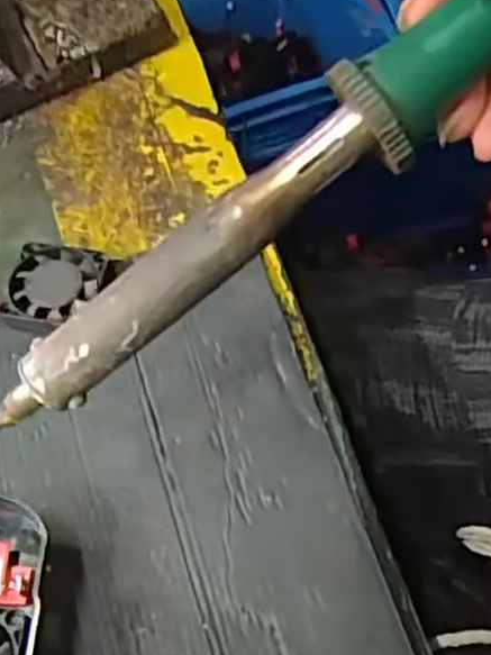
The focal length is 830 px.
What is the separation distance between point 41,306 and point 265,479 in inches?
4.81

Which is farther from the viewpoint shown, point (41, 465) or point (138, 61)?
point (138, 61)

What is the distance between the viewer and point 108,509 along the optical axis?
31.6 centimetres

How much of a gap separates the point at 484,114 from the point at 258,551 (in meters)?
0.17

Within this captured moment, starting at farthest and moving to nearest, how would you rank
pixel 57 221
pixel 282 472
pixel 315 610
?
pixel 57 221, pixel 282 472, pixel 315 610

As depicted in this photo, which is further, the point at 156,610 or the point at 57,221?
the point at 57,221

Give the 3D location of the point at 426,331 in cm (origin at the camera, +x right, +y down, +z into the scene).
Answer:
(8.9, 0.3, 40.8)

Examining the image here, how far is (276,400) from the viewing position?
1.098 feet

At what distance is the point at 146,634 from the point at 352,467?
0.10 meters

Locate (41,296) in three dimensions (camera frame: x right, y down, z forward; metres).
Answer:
(-0.087, -0.012, 0.359)

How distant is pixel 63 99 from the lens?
0.43 m

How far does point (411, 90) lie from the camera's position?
0.744 feet

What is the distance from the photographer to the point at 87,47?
1.388 ft

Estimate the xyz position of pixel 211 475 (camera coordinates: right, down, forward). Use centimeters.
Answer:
(-1.3, 5.9, 32.0)

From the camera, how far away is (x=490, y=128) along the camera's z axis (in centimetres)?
23.7

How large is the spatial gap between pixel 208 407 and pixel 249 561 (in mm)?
66

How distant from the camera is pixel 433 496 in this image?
398 millimetres

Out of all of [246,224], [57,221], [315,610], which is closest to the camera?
[246,224]

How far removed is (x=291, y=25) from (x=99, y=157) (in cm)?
98.0

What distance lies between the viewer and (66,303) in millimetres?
356

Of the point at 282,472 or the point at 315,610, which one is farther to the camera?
the point at 282,472

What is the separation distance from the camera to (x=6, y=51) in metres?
0.40
